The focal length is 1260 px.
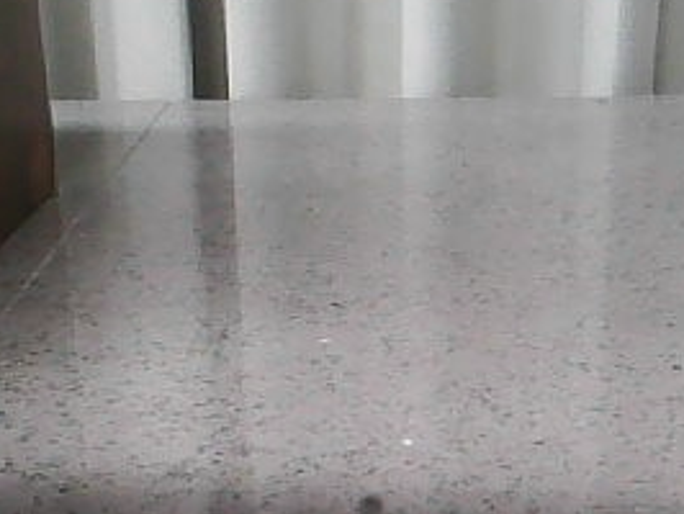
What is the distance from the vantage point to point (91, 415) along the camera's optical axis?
15.30 inches

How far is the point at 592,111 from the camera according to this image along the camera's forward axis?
76.5cm

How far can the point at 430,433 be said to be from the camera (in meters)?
0.374

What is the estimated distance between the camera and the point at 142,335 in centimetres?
44.7

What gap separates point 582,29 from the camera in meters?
0.780

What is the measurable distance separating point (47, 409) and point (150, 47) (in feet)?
1.435

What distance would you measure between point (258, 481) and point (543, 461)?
0.081 metres

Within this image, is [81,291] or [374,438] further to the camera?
[81,291]

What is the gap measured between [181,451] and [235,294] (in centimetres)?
12.7

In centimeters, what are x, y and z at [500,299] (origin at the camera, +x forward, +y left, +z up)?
(47.4, -5.9, -1.6)

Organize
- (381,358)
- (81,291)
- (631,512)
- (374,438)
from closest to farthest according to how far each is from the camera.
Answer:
1. (631,512)
2. (374,438)
3. (381,358)
4. (81,291)

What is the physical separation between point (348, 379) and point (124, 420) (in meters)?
0.074

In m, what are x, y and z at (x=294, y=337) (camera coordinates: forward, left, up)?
(0.443, 0.017, -0.028)

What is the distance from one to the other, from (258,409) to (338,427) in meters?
0.028

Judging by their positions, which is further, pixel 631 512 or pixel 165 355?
pixel 165 355

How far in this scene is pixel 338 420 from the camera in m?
0.382

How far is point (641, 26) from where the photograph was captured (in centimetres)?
78.4

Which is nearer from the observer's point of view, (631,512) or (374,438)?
(631,512)

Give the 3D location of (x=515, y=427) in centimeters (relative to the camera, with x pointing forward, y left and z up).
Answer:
(37.5, -5.2, -5.1)

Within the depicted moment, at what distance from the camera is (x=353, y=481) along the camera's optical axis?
347 mm

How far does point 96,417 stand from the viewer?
0.387 meters

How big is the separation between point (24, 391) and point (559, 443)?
0.170 meters

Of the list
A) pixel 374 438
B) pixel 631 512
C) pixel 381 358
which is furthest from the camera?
pixel 381 358
